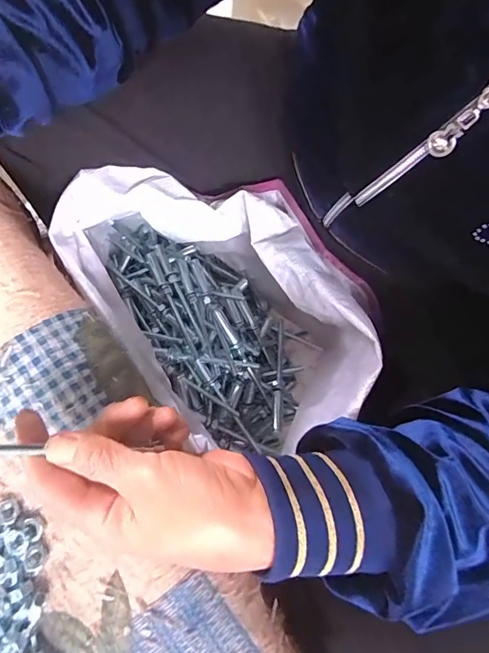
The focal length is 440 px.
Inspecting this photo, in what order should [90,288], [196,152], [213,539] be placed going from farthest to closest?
[196,152], [90,288], [213,539]

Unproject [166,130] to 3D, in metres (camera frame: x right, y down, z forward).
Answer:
(-0.070, -0.176, 0.379)

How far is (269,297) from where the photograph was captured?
552mm

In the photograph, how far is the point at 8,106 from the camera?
23.0 centimetres

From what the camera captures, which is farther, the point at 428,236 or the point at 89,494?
the point at 428,236

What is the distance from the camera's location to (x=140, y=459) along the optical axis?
0.220m

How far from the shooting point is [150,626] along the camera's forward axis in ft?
0.891

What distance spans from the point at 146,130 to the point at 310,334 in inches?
12.13

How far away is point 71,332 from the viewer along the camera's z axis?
1.010ft

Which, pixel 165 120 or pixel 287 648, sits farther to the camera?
pixel 165 120

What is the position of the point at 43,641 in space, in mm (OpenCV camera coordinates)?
(-124, 191, 272)

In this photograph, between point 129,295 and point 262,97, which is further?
point 129,295

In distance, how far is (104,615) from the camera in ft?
0.897

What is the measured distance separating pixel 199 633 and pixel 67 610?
0.269 ft

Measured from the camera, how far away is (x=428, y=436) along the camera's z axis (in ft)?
0.878

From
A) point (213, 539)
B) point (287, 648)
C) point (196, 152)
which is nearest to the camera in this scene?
point (213, 539)

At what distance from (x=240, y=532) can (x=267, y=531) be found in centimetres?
1.3

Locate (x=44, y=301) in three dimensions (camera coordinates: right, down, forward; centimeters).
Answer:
(-14.5, -1.9, 30.6)

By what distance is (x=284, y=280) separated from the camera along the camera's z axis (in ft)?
1.305

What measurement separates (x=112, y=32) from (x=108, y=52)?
0.48 inches

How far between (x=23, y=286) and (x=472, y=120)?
290 millimetres

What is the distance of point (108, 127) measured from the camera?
354 mm

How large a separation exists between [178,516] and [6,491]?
0.471ft
